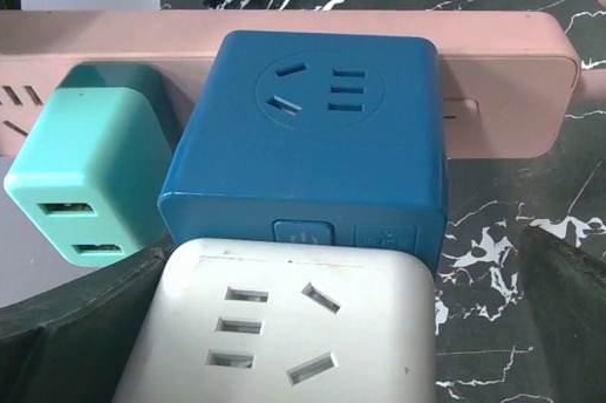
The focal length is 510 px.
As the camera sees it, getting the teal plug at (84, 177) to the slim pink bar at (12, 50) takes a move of 35 mm left, 36 mm up and 23 mm forward.
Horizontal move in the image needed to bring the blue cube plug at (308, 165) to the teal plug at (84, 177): left.
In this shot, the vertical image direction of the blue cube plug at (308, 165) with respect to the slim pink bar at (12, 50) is down.
